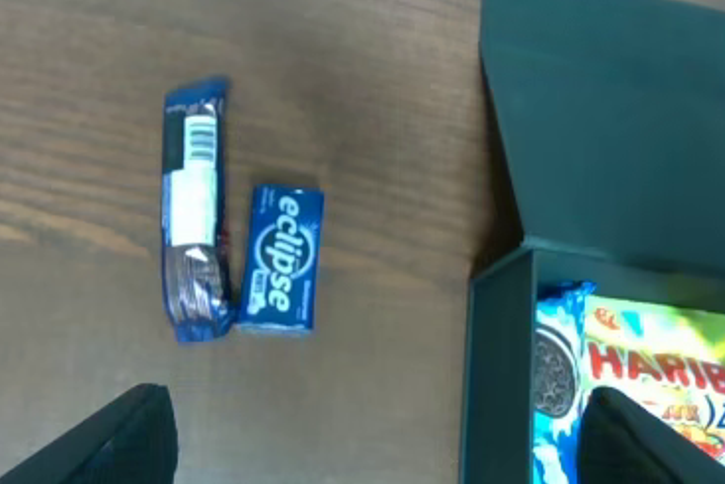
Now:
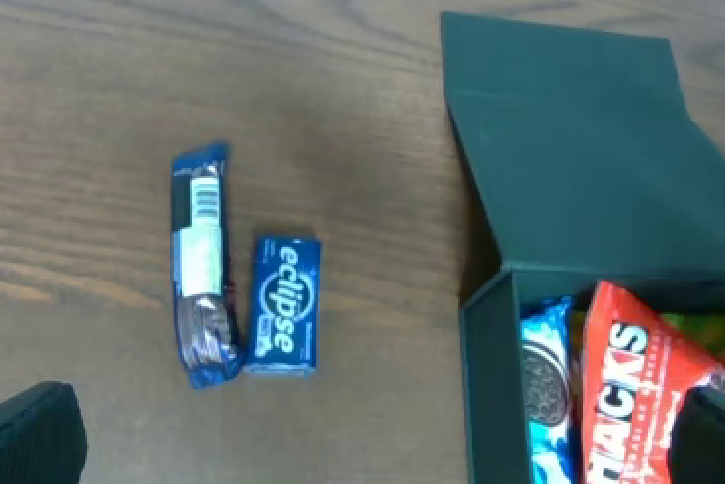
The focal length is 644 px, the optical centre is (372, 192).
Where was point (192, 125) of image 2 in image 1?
[189, 57]
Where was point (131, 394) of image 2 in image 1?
[112, 345]
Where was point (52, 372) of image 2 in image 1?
[28, 318]
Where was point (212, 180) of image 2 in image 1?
[208, 119]
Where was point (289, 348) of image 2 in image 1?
[284, 307]
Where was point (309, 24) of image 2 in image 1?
out of view
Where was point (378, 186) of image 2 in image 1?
[388, 136]
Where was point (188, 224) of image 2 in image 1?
[181, 166]
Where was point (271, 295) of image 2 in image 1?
[268, 249]
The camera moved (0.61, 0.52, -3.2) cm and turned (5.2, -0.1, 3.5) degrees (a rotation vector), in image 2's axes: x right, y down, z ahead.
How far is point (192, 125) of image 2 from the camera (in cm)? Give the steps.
Same point in image 1: (189, 57)
Lens distortion: small
Corrected for the turn = (189, 57) rotated by (-5.2, 0.1, -3.5) degrees = (187, 128)
Disparity in x = 187 − 192 = -5 px, too small to triangulate
Estimated depth ≈ 42.8 cm
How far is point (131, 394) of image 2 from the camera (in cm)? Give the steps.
Same point in image 1: (112, 345)
Lens distortion: small
Corrected for the turn = (112, 345) rotated by (-5.2, 0.1, -3.5) degrees = (118, 424)
Disparity in y = 424 − 394 = 30 px
Pixels from centre = 424 − 192 = 232 px
Depth = (focal length × move down − pixels from centre × move ahead) ÷ disparity = (644 × 0.52 − 232 × (-3.2)) ÷ 30 = (334.88 − (-742.4)) ÷ 30 = 1077.28 ÷ 30 = 35.9 cm
